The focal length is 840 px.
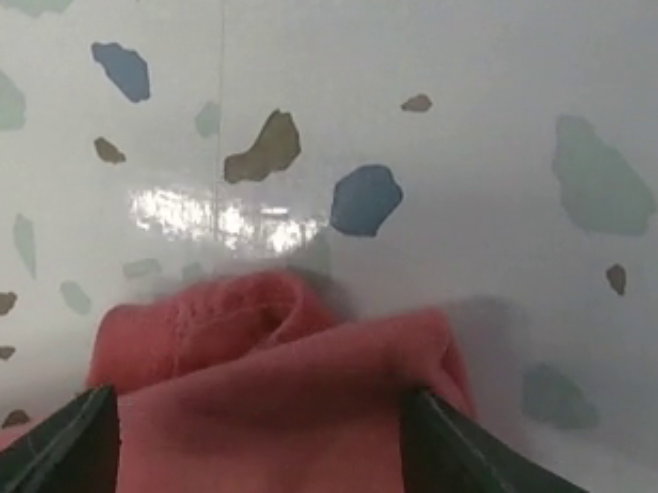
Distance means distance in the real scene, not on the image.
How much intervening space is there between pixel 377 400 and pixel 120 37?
0.09 metres

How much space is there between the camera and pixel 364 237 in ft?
0.53

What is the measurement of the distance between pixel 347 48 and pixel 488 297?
2.02 inches

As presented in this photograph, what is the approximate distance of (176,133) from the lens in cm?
17.0

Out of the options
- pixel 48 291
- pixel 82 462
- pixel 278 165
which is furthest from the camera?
pixel 48 291

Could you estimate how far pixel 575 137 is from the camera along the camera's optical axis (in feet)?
0.46

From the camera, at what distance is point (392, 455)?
0.504 feet

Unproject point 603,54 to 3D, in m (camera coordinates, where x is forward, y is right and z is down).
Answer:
(0.137, 0.043, -0.030)

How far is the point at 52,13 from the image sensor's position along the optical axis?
17.4cm

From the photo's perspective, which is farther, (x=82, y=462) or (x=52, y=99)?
(x=52, y=99)

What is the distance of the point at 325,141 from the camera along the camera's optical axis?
15.9 cm

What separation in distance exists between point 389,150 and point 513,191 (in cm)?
2.3

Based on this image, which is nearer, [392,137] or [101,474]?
[101,474]

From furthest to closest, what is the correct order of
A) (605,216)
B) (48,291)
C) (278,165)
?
(48,291), (278,165), (605,216)

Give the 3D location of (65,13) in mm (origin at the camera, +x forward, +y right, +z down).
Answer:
(173, -54, -48)

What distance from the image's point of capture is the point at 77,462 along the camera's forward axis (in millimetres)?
113

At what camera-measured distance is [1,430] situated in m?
0.20

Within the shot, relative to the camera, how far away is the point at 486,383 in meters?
0.16

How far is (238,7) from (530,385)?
0.09 meters

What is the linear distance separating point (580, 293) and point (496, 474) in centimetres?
5.6

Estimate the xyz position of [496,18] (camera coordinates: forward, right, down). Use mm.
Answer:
(141, 27, -37)

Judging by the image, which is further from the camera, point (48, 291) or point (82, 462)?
point (48, 291)

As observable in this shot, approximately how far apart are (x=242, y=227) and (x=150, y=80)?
0.04 metres
